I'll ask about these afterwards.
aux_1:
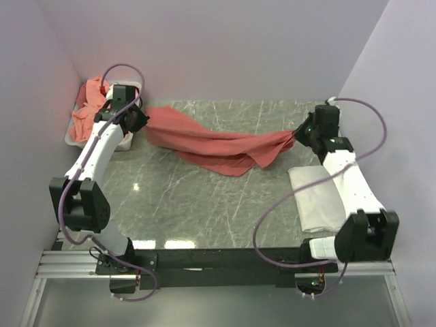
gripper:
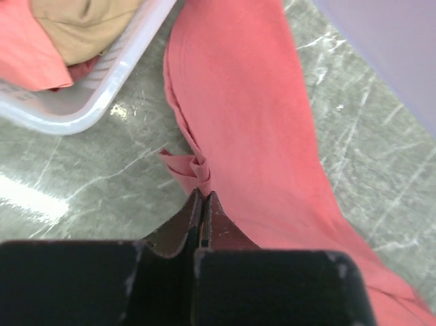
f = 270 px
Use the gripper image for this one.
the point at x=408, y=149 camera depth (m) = 0.509
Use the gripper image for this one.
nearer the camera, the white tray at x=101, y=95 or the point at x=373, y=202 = white tray at x=101, y=95
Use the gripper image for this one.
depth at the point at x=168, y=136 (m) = 0.332
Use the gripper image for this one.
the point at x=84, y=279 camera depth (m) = 0.031
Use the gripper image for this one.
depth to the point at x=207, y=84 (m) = 0.320
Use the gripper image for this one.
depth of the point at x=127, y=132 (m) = 0.314
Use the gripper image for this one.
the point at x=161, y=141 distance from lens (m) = 0.330
